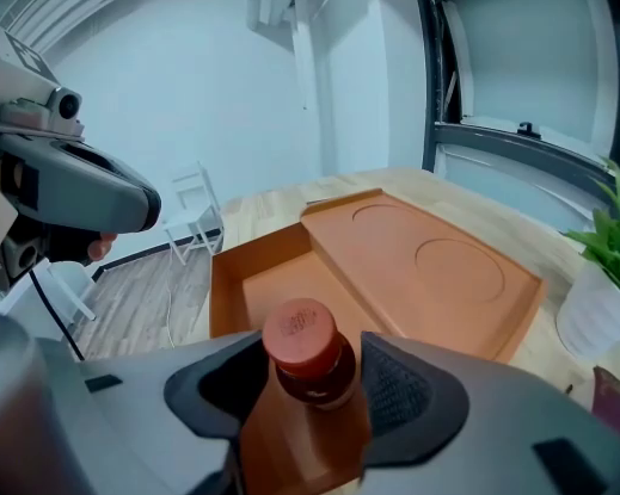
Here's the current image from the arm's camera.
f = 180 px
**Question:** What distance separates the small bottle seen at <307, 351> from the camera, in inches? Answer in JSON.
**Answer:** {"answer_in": 2.4}

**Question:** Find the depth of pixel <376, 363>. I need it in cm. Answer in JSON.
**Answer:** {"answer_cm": 7.2}

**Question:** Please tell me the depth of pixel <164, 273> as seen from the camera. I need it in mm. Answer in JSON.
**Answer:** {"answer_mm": 1503}

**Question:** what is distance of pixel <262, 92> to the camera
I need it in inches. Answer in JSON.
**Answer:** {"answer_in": 51.0}

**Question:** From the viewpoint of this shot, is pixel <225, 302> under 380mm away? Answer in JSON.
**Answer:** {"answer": true}

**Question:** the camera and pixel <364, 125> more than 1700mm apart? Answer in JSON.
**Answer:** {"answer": false}

